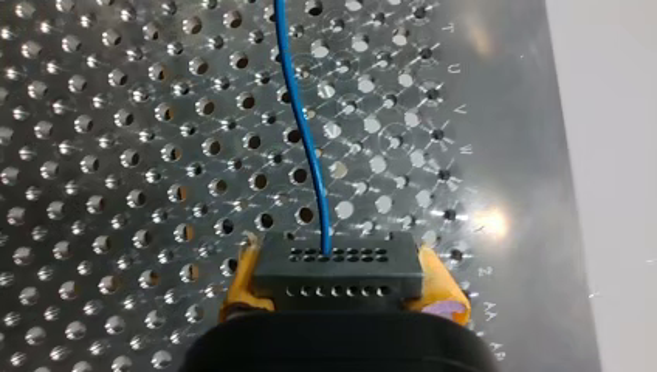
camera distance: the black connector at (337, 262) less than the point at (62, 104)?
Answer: Yep
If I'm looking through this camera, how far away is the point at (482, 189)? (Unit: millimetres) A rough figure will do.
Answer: The depth of the point at (482, 189) is 227mm.
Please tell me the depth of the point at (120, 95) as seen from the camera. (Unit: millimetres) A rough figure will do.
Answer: Measured from the camera, the point at (120, 95) is 229mm away.
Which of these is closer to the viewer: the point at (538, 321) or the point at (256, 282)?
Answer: Weighing the point at (538, 321) against the point at (256, 282) for camera distance, the nearer is the point at (256, 282).
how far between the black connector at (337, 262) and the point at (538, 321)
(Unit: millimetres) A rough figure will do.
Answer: The straight-line distance between the black connector at (337, 262) and the point at (538, 321) is 155mm.
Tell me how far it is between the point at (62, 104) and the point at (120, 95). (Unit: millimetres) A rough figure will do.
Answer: The distance separating the point at (62, 104) and the point at (120, 95) is roughly 29mm.
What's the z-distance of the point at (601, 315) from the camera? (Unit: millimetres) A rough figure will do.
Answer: Relative to the camera, the point at (601, 315) sits at a depth of 227mm.
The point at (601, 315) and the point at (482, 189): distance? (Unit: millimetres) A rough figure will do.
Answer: From the point at (601, 315) to the point at (482, 189) it is 84mm.
